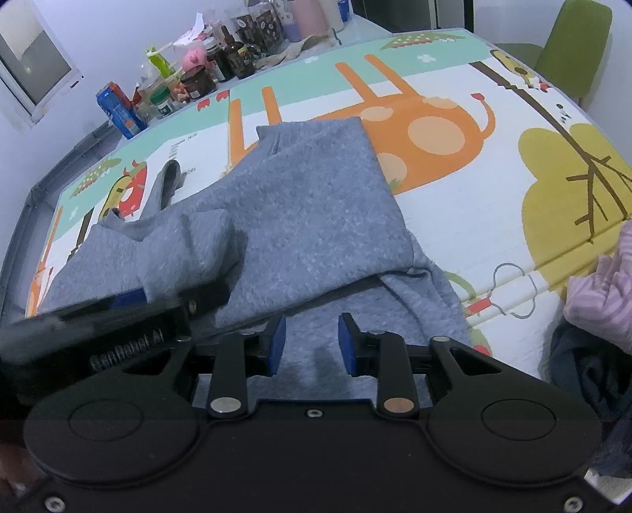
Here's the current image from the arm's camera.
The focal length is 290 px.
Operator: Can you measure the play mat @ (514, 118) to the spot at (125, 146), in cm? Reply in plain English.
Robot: As the crow flies, the play mat @ (514, 118) to the spot at (125, 146) is 80.6 centimeters.
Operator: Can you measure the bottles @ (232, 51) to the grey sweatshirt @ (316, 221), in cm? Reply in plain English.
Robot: As the crow flies, the bottles @ (232, 51) to the grey sweatshirt @ (316, 221) is 52.1 centimeters.
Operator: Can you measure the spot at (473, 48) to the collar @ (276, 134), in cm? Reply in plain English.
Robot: As the crow flies, the spot at (473, 48) to the collar @ (276, 134) is 47.9 centimeters.
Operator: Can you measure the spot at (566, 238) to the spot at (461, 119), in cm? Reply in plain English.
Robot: As the crow flies, the spot at (566, 238) to the spot at (461, 119) is 20.6 centimeters.
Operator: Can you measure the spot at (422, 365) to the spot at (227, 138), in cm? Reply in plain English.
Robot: As the crow flies, the spot at (422, 365) to the spot at (227, 138) is 47.0 centimeters.
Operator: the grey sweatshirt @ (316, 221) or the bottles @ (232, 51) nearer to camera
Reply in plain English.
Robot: Measured from the camera, the closer of the grey sweatshirt @ (316, 221) and the bottles @ (232, 51) is the grey sweatshirt.
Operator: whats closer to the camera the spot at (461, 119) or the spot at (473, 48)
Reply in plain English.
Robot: Weighing the spot at (461, 119) against the spot at (473, 48) for camera distance, the nearer is the spot at (461, 119).
